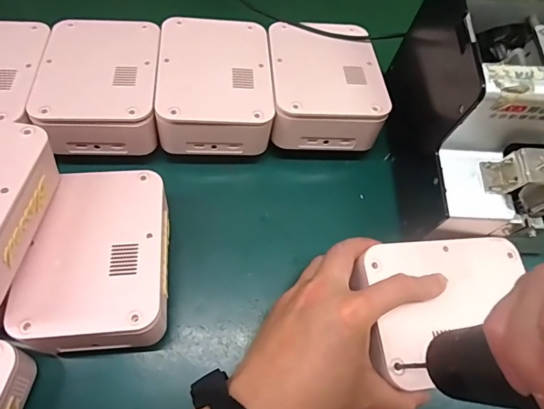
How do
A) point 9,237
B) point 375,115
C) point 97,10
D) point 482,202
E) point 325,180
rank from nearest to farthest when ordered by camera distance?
point 9,237 → point 482,202 → point 375,115 → point 325,180 → point 97,10

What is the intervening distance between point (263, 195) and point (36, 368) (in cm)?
22.4

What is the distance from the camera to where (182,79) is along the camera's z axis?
348mm

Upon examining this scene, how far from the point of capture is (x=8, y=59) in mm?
349

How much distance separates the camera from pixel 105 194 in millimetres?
310

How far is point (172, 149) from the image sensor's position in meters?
0.361

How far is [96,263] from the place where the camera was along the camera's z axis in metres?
0.282

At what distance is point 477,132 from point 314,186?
5.48 inches

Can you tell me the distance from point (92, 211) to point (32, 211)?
0.140ft

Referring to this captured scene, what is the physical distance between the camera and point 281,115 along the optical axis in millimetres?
345

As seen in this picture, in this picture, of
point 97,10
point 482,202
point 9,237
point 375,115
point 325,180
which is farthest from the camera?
point 97,10

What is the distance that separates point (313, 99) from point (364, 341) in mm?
196

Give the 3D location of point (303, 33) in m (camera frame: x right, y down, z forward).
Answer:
(0.030, -0.163, 0.400)

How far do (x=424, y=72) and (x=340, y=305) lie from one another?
232mm

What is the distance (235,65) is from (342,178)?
0.141m

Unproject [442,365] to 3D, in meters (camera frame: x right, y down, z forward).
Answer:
(0.087, 0.082, 0.218)

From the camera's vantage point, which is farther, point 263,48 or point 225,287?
point 263,48

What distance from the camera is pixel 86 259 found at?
28.4 centimetres

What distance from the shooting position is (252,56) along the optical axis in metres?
0.375

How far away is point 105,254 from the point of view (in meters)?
0.287

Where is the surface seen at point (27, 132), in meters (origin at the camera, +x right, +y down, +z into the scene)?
(-0.168, -0.049, 0.280)

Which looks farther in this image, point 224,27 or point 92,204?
point 224,27

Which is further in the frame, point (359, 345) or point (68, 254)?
point (68, 254)
